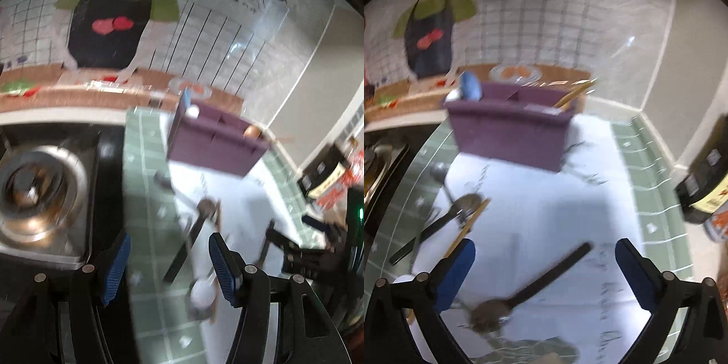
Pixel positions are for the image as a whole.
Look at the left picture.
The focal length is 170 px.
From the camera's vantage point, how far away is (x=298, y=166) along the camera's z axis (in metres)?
0.43

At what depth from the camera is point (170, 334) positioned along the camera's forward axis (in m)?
0.14

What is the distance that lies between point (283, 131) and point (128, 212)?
0.52 metres

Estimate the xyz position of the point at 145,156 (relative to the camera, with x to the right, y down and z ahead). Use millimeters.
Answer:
(-66, -46, 307)

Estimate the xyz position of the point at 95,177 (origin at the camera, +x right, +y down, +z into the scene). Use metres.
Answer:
(-0.130, -0.007, 0.236)

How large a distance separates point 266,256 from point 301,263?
0.493 feet

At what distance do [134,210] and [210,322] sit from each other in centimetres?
18.8

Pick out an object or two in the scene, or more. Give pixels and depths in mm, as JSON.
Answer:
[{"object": "steel stove burner", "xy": [31, 196], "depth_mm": 155}, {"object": "green tiled counter", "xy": [145, 182], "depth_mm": 267}]

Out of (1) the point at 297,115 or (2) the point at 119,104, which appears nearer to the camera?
(2) the point at 119,104

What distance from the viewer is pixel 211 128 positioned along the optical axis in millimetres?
266

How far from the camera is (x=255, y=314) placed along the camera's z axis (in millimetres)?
45

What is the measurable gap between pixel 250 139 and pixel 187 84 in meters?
0.22

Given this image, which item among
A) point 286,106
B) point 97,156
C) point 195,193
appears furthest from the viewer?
point 286,106

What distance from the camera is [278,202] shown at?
1.244 feet

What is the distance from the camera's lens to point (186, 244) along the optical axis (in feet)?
0.76

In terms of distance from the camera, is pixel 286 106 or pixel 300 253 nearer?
pixel 300 253

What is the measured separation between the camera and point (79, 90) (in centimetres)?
31.1

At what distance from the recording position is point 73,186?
0.21 meters
